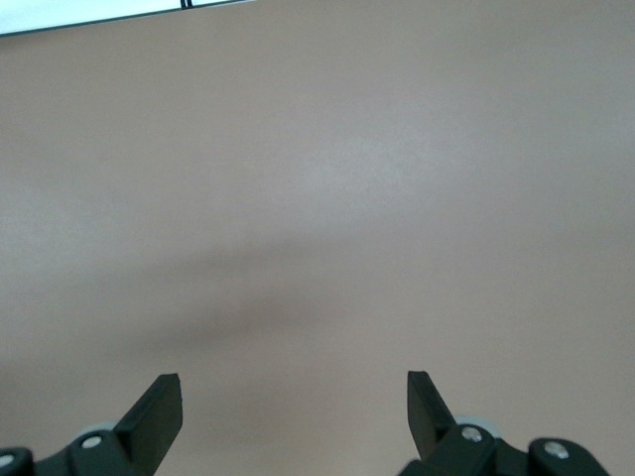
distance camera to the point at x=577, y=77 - 0.56m.
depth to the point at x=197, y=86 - 0.56m.
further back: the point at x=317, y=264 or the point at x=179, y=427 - The point at x=317, y=264.
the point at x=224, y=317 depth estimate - 0.60m.
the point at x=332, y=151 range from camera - 0.57m.
